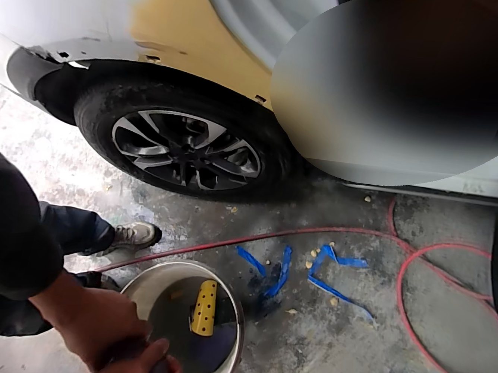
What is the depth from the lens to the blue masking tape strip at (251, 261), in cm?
99.2
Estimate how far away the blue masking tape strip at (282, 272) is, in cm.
97.0
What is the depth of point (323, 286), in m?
0.959
